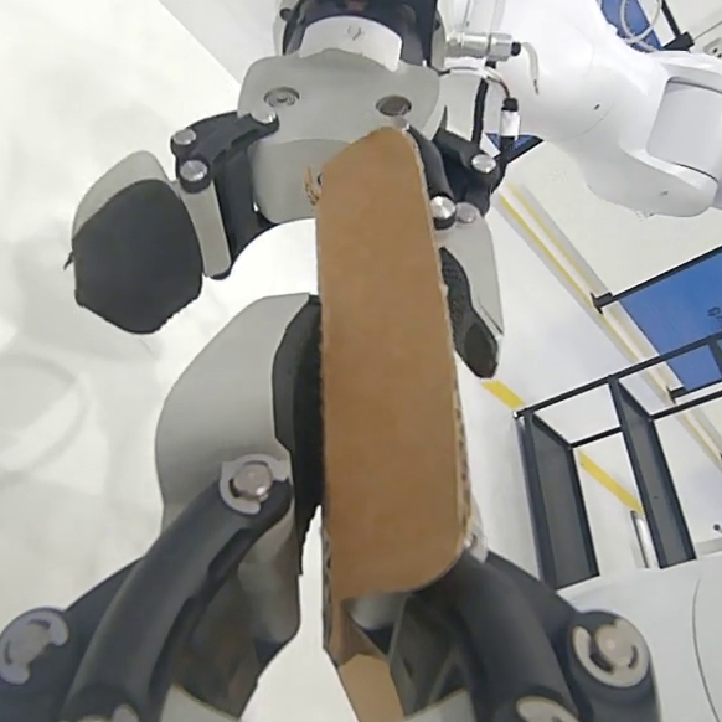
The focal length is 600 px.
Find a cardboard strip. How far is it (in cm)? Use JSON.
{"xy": [383, 377], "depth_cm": 9.8}
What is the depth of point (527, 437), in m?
2.271
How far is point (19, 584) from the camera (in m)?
0.260
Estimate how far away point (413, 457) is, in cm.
9.2
